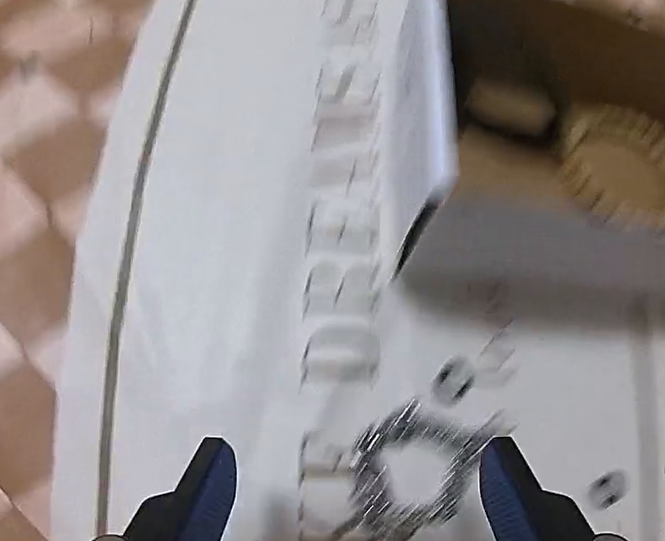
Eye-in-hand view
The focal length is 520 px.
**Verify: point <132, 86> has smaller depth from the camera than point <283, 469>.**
no

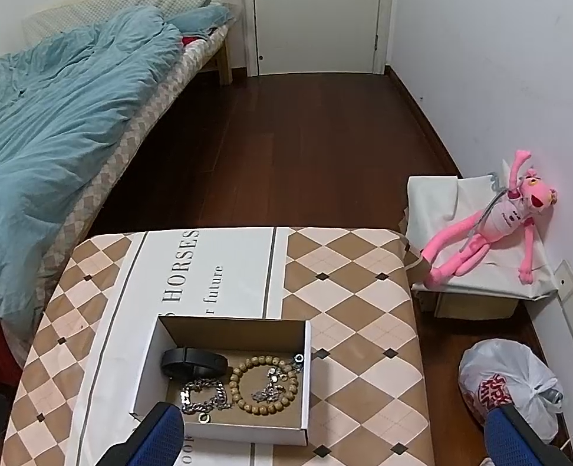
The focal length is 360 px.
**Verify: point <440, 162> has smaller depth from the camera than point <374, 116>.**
yes

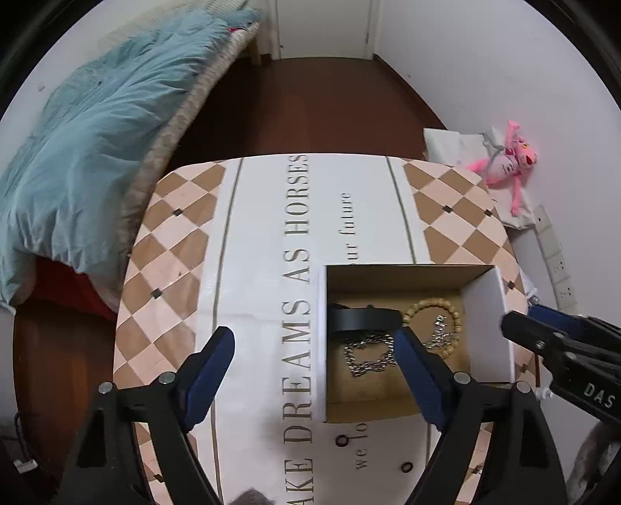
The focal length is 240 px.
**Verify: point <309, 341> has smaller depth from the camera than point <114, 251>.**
yes

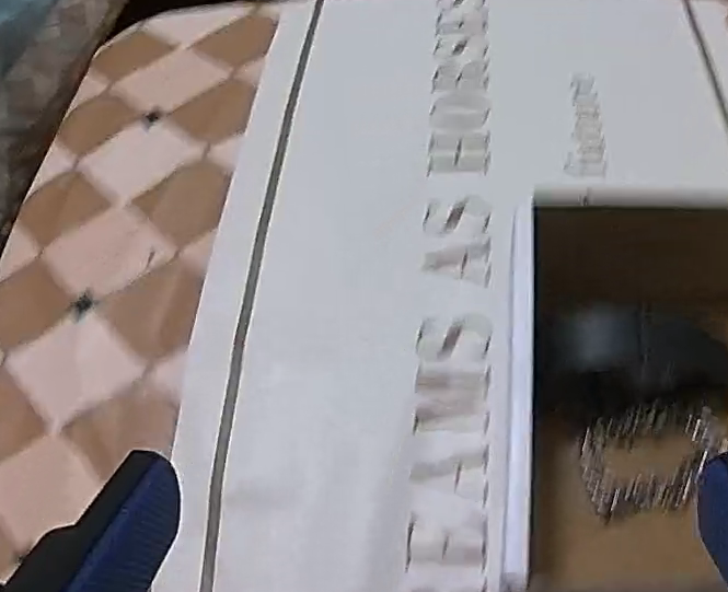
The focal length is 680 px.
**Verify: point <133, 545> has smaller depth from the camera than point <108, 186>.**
yes

